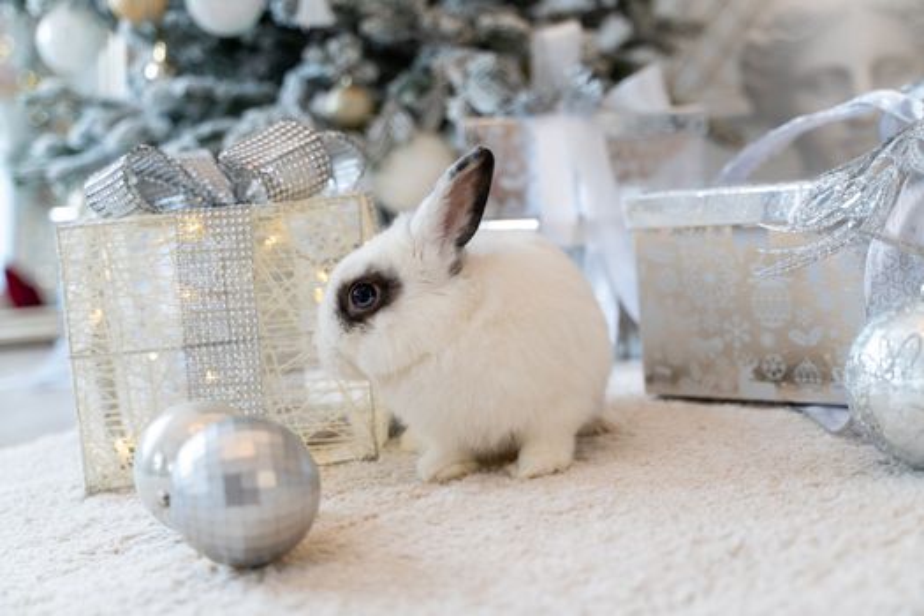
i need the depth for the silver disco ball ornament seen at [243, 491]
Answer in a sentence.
The image puts the silver disco ball ornament seen at [243, 491] at a depth of 78.8cm.
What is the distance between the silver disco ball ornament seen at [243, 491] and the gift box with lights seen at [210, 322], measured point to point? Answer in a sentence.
The estimated distance from the gift box with lights seen at [210, 322] to the silver disco ball ornament seen at [243, 491] is 23.0cm.
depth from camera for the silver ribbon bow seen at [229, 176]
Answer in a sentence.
In this image, the depth of the silver ribbon bow seen at [229, 176] is roughly 101.1cm.
